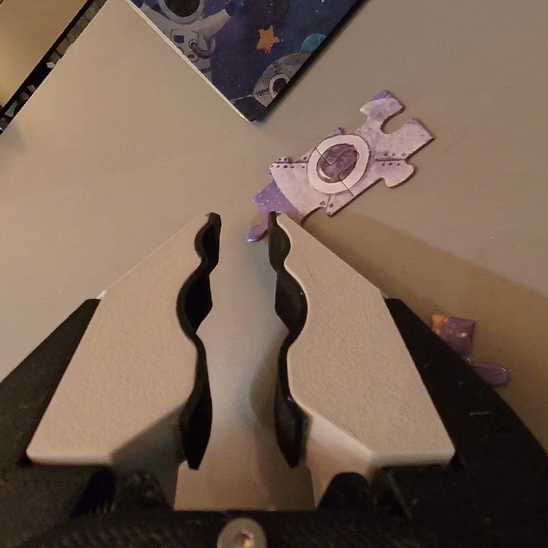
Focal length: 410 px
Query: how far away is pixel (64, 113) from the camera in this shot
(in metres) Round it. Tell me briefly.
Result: From the lens, pixel (64, 113) is about 0.23 metres away.
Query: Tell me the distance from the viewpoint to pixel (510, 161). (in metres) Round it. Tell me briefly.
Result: The z-distance from the camera to pixel (510, 161) is 0.13 metres.
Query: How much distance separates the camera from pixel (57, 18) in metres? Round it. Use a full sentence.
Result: From the look of it, pixel (57, 18) is 0.26 metres from the camera.
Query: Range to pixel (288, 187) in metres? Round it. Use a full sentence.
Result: From where the picture was taken, pixel (288, 187) is about 0.16 metres away.
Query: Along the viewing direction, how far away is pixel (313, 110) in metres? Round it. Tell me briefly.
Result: The depth at pixel (313, 110) is 0.16 metres.
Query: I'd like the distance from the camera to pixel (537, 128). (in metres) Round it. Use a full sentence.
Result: From the look of it, pixel (537, 128) is 0.13 metres from the camera.
